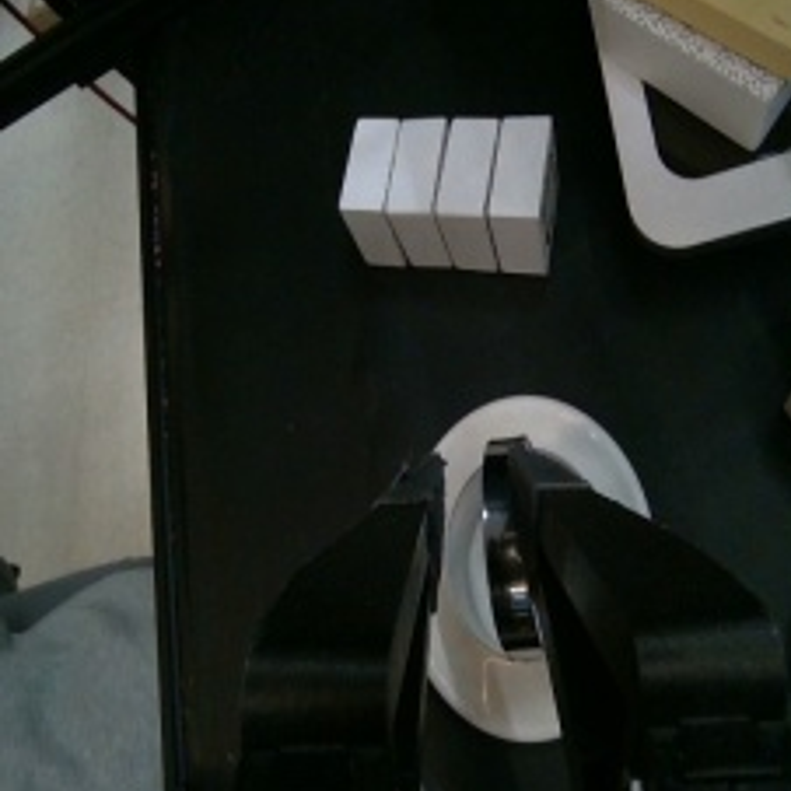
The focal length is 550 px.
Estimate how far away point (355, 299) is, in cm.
28.8
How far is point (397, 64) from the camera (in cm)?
32.5
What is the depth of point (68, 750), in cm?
43.6
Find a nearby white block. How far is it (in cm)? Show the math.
Location: (449, 194)
Endpoints: (438, 194), (484, 195)
Apparent size = sqrt((484 - 438)^2 + (195 - 194)^2) = 46 px
Actual size: about 2.0 cm
Depth = focal length * actual size / apparent size = 550 * 2.0 / 46 = 23.9 cm
